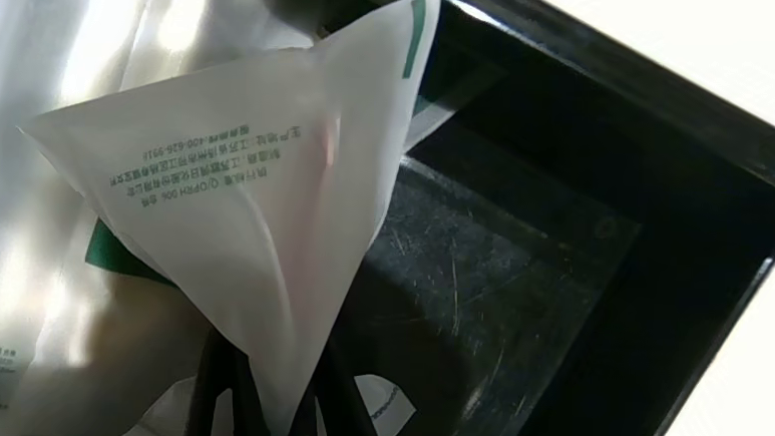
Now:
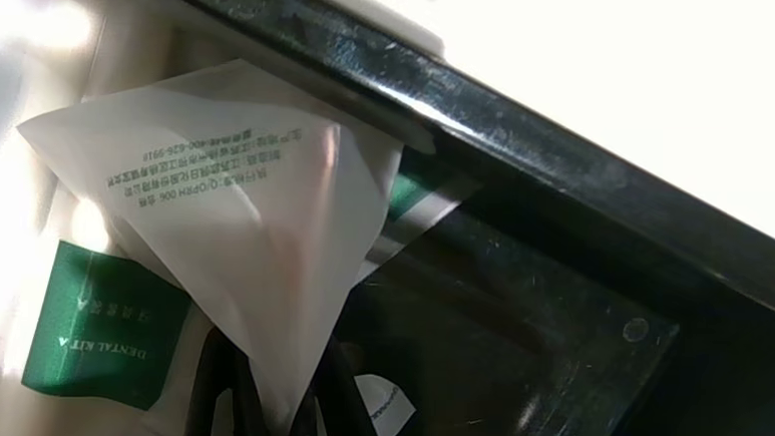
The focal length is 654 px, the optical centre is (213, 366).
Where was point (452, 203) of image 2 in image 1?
[450, 112]
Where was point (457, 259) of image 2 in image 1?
[452, 165]
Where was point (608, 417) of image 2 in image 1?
[583, 304]
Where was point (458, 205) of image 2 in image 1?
[455, 113]
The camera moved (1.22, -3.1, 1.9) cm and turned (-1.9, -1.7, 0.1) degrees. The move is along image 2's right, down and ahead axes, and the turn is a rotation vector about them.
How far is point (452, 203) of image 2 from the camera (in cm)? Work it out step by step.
Match in image 1: (450, 112)
Lens distortion: small
With the camera's turn undone = (450, 112) rotated by (1.9, 1.7, -0.1) degrees = (475, 83)
Disparity in y = 83 − 203 = -120 px
Pixels from centre = 83 − 366 = -283 px
Depth = (focal length × move down − pixels from centre × move ahead) ÷ disparity = (654 × (-3.1) − (-283) × 1.9) ÷ (-120) = (-2027.4 − (-537.7)) ÷ (-120) = -1489.7 ÷ (-120) = 12.4 cm
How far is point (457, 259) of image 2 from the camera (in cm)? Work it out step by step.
Match in image 1: (452, 165)
Lens distortion: small
With the camera's turn undone = (452, 165) rotated by (1.9, 1.7, -0.1) degrees = (477, 138)
Disparity in y = 138 − 259 = -121 px
Pixels from centre = 138 − 366 = -228 px
Depth = (focal length × move down − pixels from centre × move ahead) ÷ disparity = (654 × (-3.1) − (-228) × 1.9) ÷ (-121) = (-2027.4 − (-433.2)) ÷ (-121) = -1594.2 ÷ (-121) = 13.2 cm
